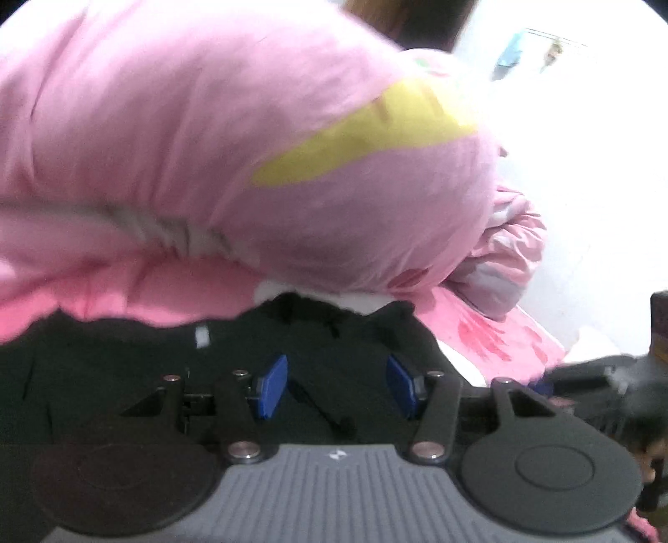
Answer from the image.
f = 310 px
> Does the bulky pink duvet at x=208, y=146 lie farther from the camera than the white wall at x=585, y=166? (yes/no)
No
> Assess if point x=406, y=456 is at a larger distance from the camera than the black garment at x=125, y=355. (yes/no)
No
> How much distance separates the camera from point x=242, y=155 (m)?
0.150
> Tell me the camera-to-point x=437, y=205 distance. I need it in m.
0.222
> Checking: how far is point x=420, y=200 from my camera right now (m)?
0.209
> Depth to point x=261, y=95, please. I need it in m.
0.131
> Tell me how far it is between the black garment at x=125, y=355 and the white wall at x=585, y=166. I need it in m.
1.459
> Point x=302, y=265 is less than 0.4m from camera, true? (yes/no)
Yes
